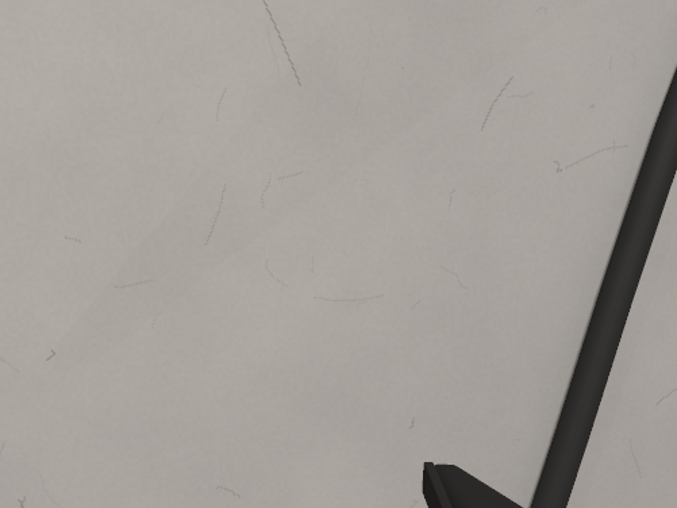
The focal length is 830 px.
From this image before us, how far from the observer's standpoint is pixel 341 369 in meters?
0.15

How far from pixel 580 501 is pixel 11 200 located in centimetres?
12.8

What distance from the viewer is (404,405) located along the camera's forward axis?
0.528 feet

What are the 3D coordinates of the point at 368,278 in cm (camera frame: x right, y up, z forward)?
(0.5, -0.5, 15.5)

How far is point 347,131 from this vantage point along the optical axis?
0.494 feet

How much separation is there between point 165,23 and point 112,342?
55 millimetres

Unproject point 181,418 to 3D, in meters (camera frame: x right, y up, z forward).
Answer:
(-0.028, -0.029, 0.145)

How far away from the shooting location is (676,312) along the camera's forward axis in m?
0.18

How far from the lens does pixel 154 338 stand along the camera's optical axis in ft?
0.47

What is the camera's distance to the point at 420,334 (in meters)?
0.16

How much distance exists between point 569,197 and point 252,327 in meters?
0.07

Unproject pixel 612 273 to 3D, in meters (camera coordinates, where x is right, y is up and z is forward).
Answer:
(0.053, -0.004, 0.169)

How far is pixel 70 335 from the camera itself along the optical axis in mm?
137

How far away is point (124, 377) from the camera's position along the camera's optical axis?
0.462 feet

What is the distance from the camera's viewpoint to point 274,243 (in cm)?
14.8
